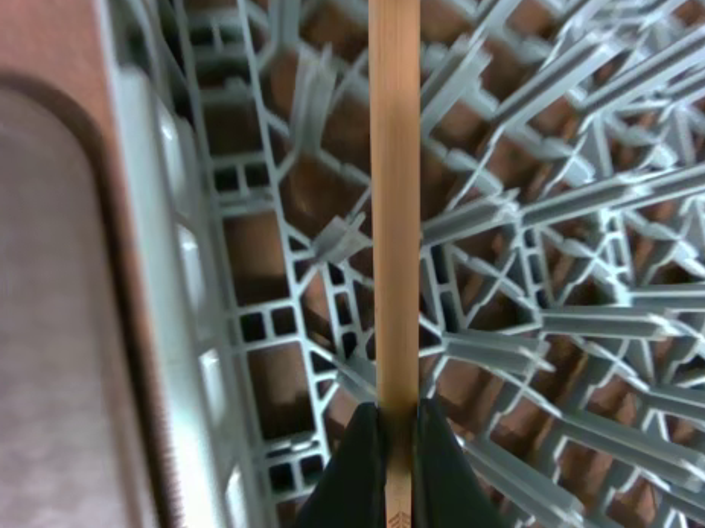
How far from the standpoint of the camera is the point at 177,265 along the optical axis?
139 millimetres

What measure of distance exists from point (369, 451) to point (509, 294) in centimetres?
18.5

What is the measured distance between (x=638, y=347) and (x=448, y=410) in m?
0.107

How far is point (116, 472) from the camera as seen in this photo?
0.719ft

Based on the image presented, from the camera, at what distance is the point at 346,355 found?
0.227 meters

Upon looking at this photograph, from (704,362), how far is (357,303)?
0.199 m

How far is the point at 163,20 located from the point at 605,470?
0.308m

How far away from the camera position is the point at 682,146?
0.877 feet

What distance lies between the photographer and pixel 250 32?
0.236 metres

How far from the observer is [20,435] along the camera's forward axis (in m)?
0.215

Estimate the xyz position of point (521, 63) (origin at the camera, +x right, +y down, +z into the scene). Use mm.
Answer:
(92, -110, 263)

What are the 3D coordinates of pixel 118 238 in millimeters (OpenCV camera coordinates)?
(-104, -12, 228)

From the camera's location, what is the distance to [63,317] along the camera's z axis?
0.727 feet

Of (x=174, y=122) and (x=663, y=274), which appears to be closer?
(x=174, y=122)

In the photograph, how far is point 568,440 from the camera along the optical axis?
244 mm

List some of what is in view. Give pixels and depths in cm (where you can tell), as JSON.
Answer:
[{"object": "rack", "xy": [637, 297]}, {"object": "chopstick", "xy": [396, 206], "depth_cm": 8.5}]

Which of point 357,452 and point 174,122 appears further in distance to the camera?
point 174,122

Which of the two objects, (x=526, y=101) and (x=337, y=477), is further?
(x=526, y=101)
